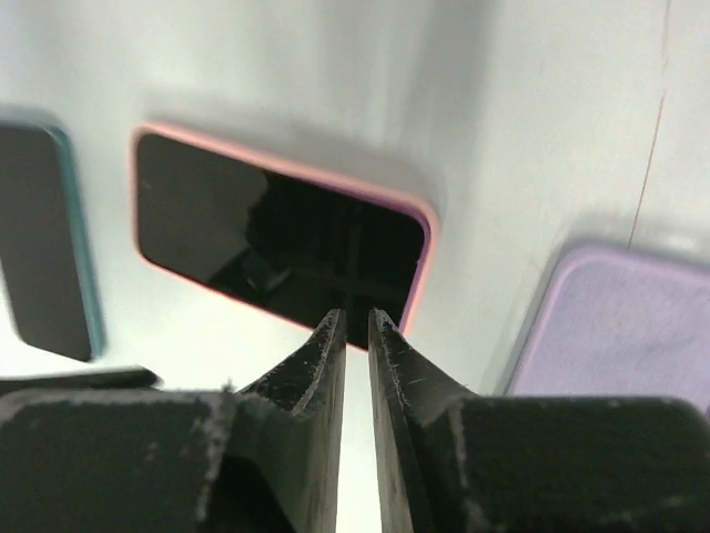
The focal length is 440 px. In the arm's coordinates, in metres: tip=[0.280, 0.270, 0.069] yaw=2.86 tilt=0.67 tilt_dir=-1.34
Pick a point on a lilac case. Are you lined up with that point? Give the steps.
Lilac case: at (622, 324)
Going straight down, the gripper lands at: (390, 283)
Error right in the image: about 0.091 m
Error up in the image: about -0.011 m
Image right, in the arm's axes = (cos(yaw), sin(yaw)) = (cos(2.86), sin(2.86)) = (-0.961, 0.278)
Image up, in the arm's axes = (-sin(yaw), cos(yaw)) = (-0.278, -0.961)
Move = error right * image right + error up * image up = 0.091 * (-0.961, 0.278) + (-0.011) * (-0.278, -0.961) = (-0.084, 0.036) m
New position = tip + move = (0.280, 0.270) + (-0.084, 0.036) = (0.196, 0.306) m
Distance to move = sqrt((-0.084)^2 + 0.036^2) = 0.091 m
Lined up (within 0.02 m)? 0.091 >= 0.02, so no
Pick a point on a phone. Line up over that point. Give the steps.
Phone: at (300, 241)
Going straight down, the gripper lands at: (390, 283)
Error right in the image: about -0.042 m
Error up in the image: about 0.014 m
Image right, in the arm's axes = (cos(yaw), sin(yaw)) = (cos(2.86), sin(2.86)) = (-0.961, 0.278)
Image up, in the arm's axes = (-sin(yaw), cos(yaw)) = (-0.278, -0.961)
Move = error right * image right + error up * image up = -0.042 * (-0.961, 0.278) + 0.014 * (-0.278, -0.961) = (0.036, -0.025) m
New position = tip + move = (0.280, 0.270) + (0.036, -0.025) = (0.316, 0.245) m
Distance to move = sqrt(0.036^2 + (-0.025)^2) = 0.044 m
Lined up already (within 0.02 m)? 0.044 >= 0.02, so no
